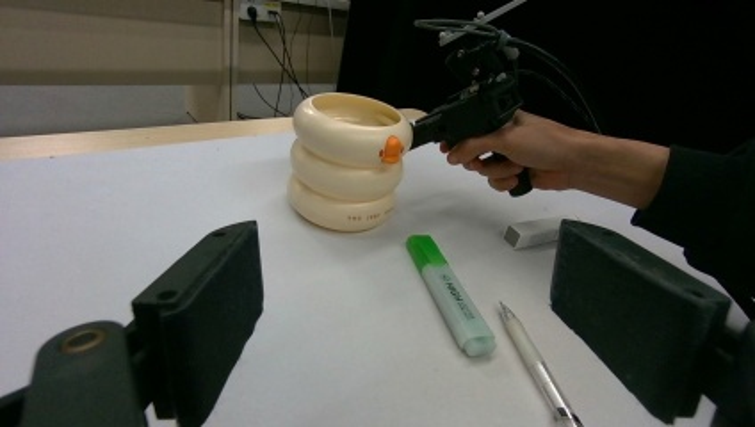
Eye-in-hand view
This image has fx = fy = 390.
Question: Hey, how wide's the pot? Tell me briefly.
Answer: The estimated width of the pot is 96 millimetres.

Question: Estimate the true distance between the small orange knob near (389, 150) and the pot near (346, 161). Use a full sentence.
Answer: The Euclidean distance from the small orange knob to the pot measures 34 millimetres.

